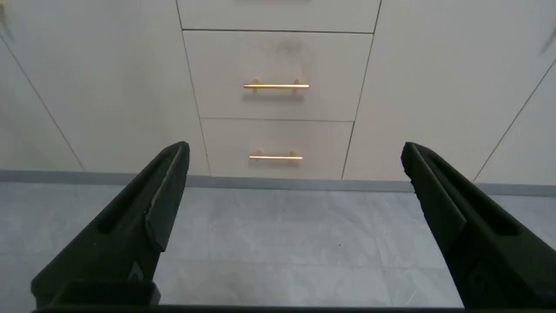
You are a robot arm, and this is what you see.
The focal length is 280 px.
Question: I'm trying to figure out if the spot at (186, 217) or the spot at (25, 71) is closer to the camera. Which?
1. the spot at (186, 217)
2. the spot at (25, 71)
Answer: 2. the spot at (25, 71)

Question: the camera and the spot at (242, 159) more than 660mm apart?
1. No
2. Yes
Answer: 2. Yes

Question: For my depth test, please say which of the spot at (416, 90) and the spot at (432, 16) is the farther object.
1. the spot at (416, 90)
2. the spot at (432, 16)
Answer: 1. the spot at (416, 90)

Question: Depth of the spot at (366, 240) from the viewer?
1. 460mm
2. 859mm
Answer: 2. 859mm

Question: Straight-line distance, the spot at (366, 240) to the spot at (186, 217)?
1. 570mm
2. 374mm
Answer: 1. 570mm

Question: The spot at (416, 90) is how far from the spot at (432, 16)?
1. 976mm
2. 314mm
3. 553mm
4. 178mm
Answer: 4. 178mm

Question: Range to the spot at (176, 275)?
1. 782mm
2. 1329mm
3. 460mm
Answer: 1. 782mm

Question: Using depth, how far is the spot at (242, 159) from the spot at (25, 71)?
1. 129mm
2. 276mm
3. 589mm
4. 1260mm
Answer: 3. 589mm

